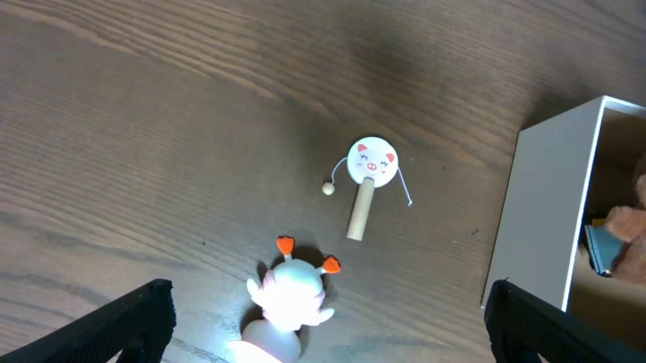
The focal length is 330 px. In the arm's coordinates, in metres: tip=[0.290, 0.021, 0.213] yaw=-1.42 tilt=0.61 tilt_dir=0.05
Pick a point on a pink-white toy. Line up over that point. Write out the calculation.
Pink-white toy: at (290, 292)
Where the gripper would land: (307, 252)
Gap right in the picture ≈ -0.015 m
Gap up in the picture ≈ -0.030 m
Picture right, in the arm's axes = (cos(yaw), sin(yaw)) = (cos(-1.42), sin(-1.42)) = (0.150, -0.989)
Picture up, in the arm's axes = (-sin(yaw), cos(yaw)) = (0.989, 0.150)
Move = gap right × picture right + gap up × picture up = -0.015 × (0.150, -0.989) + (-0.030) × (0.989, 0.150) = (-0.032, 0.010) m
Target = tip + move = (0.290, 0.021) + (-0.032, 0.010) = (0.258, 0.031) m
Distance to move = √((-0.032)² + 0.010²) = 0.034 m
Already lined up (within 0.02 m)? 0.034 ≥ 0.02, so no
